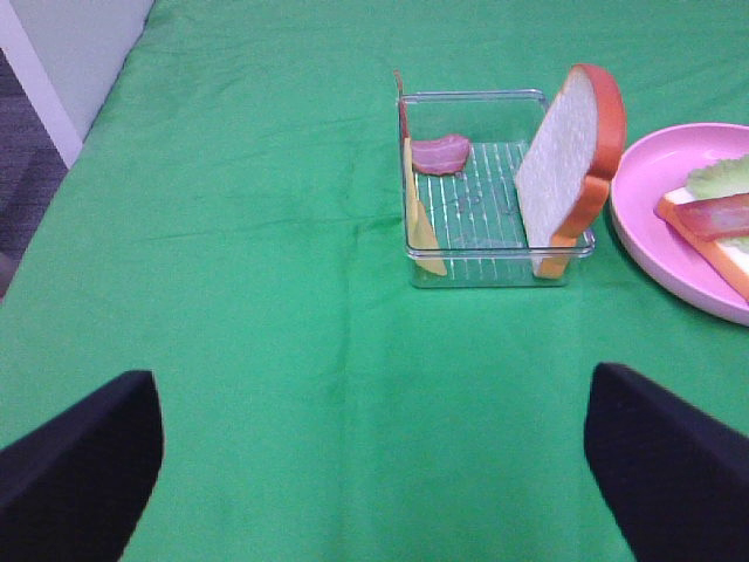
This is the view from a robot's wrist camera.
Question: Suppose someone pokes the bacon strip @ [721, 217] so it slides right in the picture; does it go toward the centre or away from the centre of the frame?
1. toward the centre 2. away from the centre
Answer: 2

Question: Which side should I shove the bacon strip from, left or right, so it slides out of the frame across the closer side edge?
1. left 2. right
Answer: 1

